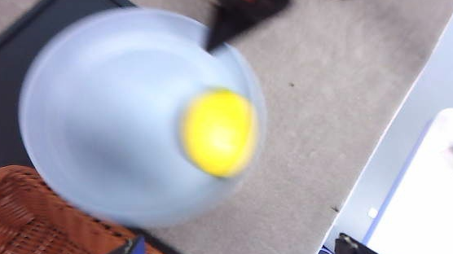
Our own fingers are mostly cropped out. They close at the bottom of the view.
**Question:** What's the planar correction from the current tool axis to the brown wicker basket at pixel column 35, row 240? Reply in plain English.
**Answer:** To center the brown wicker basket at pixel column 35, row 240 on the tool axis, the gripper moves 0.204 m to the left and 0.120 m down.

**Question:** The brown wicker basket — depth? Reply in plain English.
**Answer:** The brown wicker basket has a depth from the camera of 0.368 m.

